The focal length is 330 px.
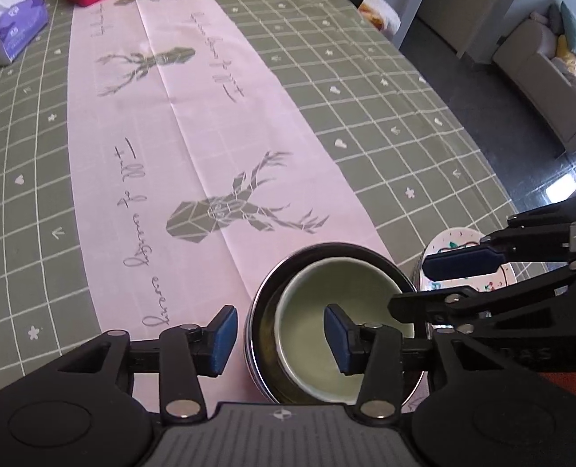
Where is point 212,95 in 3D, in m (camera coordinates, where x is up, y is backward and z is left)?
(0.186, -0.409, 0.100)

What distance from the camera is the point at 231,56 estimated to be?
0.455m

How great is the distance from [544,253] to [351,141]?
0.309 m

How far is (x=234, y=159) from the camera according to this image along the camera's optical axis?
1.207 feet

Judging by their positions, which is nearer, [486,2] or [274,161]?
[274,161]

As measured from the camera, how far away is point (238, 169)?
1.192ft

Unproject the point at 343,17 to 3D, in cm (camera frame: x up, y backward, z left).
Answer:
(45.0, -57.8, -11.8)

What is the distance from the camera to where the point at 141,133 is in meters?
0.362

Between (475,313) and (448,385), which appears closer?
(448,385)

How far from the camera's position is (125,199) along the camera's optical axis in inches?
12.66

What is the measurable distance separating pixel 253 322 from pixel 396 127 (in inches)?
14.68

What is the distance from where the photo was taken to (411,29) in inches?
85.59

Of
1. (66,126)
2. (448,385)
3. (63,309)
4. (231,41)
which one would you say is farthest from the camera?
(231,41)

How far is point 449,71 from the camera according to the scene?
197.5 centimetres

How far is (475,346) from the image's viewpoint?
8.1cm

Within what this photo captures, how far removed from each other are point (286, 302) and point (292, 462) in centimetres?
15.6

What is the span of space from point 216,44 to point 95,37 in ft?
0.764

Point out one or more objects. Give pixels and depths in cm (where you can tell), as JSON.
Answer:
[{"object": "green bowl", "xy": [306, 329]}, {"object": "tablecloth", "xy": [191, 114], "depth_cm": 38.7}, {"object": "dark metal bowl", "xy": [262, 292], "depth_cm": 20.3}]
